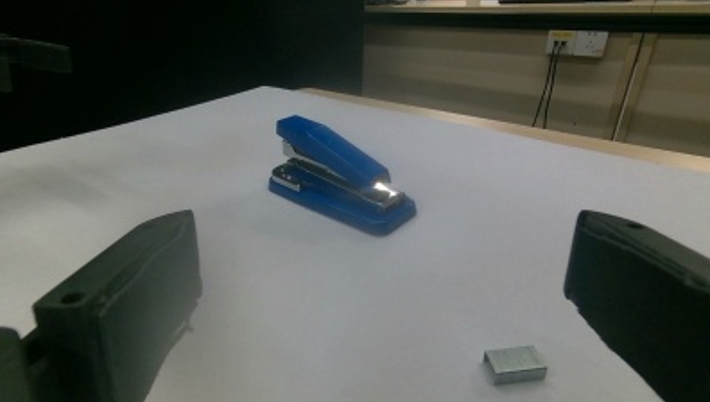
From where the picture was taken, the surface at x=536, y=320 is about 206 mm away.
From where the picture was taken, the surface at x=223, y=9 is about 944 mm away.
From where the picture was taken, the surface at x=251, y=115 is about 555 mm away.
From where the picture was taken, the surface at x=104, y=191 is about 363 mm away.
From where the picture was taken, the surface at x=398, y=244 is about 270 mm away.
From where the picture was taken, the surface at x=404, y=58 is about 1668 mm away.
